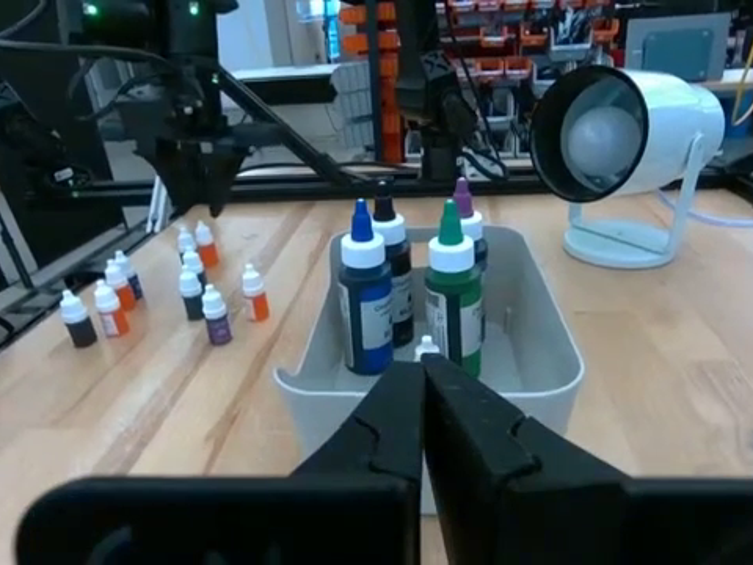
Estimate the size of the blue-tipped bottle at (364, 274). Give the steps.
Physical size ≈ 11.5 cm
Edges: (363, 200), (366, 374)
Size in the image = √((366 − 363)² + (374 − 200)²) = 174 px
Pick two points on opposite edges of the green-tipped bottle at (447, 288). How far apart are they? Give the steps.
Physical size ≈ 3.2 cm
Edges: (427, 289), (480, 287)
Size in the image = √((480 − 427)² + (289 − 287)²) = 53 px
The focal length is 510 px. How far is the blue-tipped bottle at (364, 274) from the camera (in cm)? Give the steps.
Distance = focal length × physical size / size in the image = 510 × 11.5 / 174 = 33.7 cm
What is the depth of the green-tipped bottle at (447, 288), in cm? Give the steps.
Distance = focal length × physical size / size in the image = 510 × 3.2 / 53 = 30.8 cm
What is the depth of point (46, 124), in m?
0.764
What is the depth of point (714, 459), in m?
0.269
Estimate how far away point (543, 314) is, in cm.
29.0
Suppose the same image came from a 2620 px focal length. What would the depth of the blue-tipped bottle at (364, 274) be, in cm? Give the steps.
Distance = focal length × physical size / size in the image = 2620 × 11.5 / 174 = 173.2 cm
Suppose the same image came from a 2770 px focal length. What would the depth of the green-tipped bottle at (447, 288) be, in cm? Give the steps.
Distance = focal length × physical size / size in the image = 2770 × 3.2 / 53 = 167.2 cm
